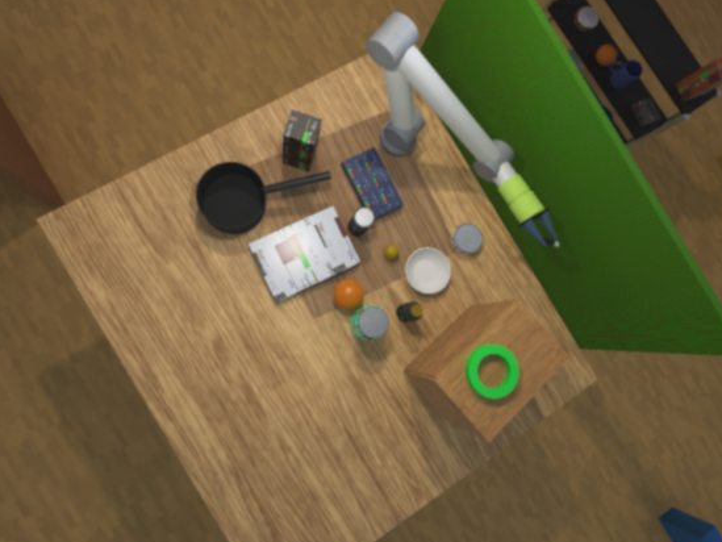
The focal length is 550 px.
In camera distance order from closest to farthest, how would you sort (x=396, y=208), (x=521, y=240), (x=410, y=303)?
(x=410, y=303)
(x=396, y=208)
(x=521, y=240)

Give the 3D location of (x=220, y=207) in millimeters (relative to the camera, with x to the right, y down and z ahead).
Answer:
(-369, -168, 1450)

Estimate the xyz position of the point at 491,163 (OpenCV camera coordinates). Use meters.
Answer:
(0.347, -0.286, 1.453)

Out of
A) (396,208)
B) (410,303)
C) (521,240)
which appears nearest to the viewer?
(410,303)

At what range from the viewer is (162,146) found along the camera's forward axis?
7.529ft

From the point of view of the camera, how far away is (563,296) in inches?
72.06

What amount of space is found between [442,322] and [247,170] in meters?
0.659

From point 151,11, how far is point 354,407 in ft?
6.328

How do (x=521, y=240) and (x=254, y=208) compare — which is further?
(x=521, y=240)

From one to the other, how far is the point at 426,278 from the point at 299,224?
37.8cm

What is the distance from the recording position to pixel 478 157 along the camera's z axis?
1444 millimetres

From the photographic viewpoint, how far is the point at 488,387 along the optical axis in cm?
119.6

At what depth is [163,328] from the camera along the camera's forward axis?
55.10 inches

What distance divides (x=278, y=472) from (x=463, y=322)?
0.607 meters

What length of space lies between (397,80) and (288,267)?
1.765ft

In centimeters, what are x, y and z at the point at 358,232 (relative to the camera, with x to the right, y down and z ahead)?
(-0.7, -10.1, 143.4)

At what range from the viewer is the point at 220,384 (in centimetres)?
140.4

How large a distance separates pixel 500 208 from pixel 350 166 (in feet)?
2.177

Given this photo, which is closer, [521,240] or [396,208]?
[396,208]

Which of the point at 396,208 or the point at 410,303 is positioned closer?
the point at 410,303

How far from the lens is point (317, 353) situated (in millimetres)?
1449

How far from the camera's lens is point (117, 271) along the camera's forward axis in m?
1.398

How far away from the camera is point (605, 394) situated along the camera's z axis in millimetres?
2465
